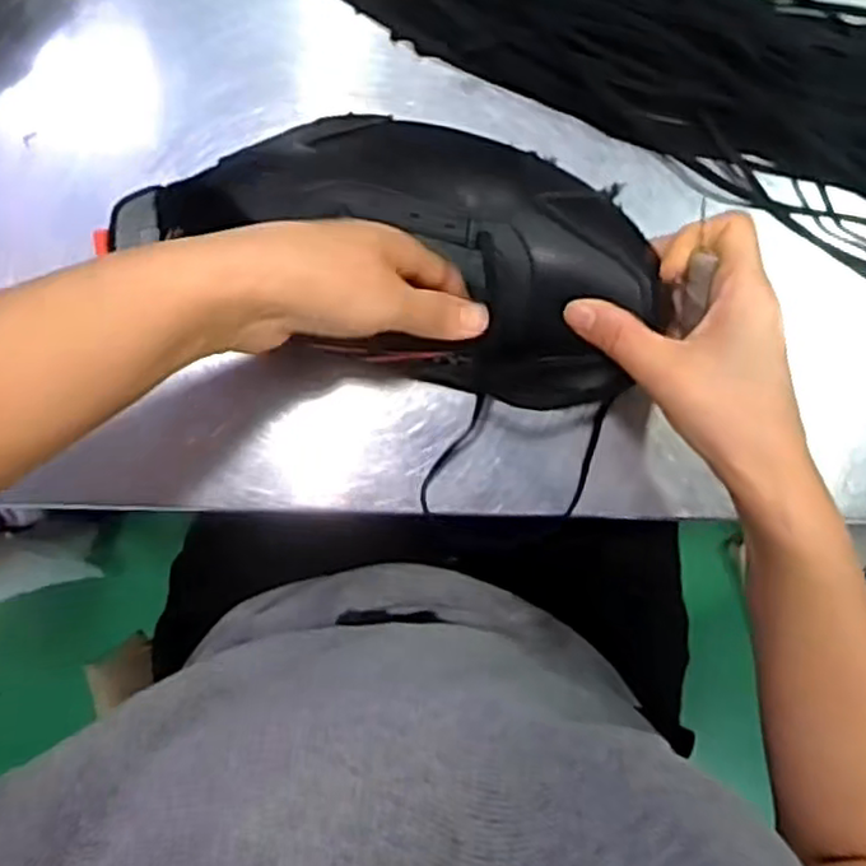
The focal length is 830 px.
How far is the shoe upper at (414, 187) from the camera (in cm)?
37.9
